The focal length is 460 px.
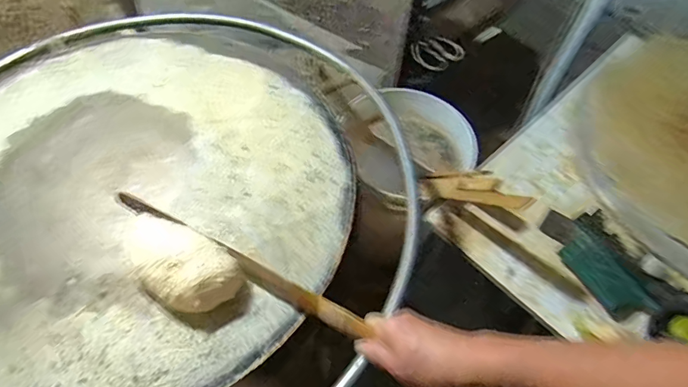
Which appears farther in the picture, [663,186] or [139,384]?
[663,186]

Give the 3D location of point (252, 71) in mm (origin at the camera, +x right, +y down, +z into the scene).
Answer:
(-154, -201, 756)

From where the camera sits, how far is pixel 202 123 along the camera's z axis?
2.275 feet

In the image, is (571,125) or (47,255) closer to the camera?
(47,255)

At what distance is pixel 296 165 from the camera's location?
0.662 metres

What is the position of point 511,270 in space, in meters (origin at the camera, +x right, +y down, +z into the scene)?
(0.281, 0.131, 0.795)

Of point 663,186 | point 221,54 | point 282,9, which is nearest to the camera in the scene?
point 221,54

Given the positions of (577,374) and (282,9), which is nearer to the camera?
(577,374)

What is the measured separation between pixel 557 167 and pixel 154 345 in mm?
795

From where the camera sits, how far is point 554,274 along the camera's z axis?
79.5 centimetres

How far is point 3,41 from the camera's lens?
2.820ft

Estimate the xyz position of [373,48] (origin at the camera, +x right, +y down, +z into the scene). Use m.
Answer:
(0.064, -0.327, 1.057)

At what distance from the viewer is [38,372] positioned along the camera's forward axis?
48.6cm

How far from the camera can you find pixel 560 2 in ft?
7.389

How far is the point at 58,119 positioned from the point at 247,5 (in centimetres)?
49.1

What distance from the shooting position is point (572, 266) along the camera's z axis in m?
0.803

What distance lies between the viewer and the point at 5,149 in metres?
0.650

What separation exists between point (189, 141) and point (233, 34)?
256mm

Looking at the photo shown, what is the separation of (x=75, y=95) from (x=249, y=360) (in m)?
0.523

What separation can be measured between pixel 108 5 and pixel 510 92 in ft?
4.353

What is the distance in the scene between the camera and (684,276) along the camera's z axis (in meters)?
0.797

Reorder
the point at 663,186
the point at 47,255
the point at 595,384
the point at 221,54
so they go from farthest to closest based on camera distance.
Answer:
the point at 663,186
the point at 221,54
the point at 47,255
the point at 595,384

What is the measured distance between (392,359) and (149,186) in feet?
1.306
